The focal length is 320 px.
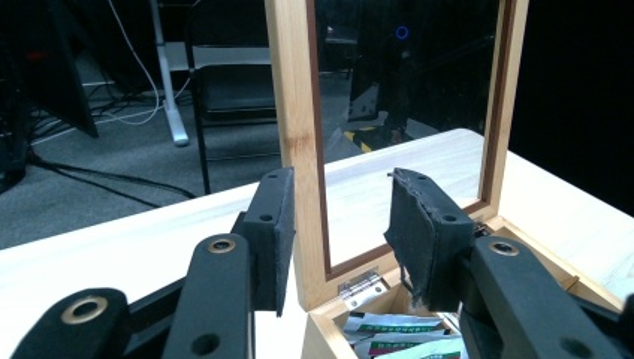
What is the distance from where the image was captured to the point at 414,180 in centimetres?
10.5

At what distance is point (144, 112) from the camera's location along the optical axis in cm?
183.6

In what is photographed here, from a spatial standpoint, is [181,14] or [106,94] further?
[106,94]

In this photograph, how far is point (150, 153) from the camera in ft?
5.059

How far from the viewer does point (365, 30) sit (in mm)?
200

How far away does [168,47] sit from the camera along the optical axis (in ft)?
5.479

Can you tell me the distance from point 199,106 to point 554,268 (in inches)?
43.27

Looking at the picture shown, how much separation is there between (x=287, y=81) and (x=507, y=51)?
0.199m

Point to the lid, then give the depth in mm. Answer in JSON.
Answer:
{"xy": [295, 112], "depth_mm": 184}

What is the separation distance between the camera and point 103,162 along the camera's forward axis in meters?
1.454

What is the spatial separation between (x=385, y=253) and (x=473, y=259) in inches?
7.33

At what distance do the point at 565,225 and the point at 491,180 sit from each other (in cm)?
23.2

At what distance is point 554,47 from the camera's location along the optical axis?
97.6 centimetres

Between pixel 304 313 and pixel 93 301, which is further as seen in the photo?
pixel 304 313

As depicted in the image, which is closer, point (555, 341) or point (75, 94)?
point (555, 341)

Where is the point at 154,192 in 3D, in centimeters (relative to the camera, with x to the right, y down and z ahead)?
(-66.5, 5.6, 133.6)

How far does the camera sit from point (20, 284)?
0.962ft

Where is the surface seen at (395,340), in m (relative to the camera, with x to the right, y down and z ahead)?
(0.052, 0.105, 0.209)
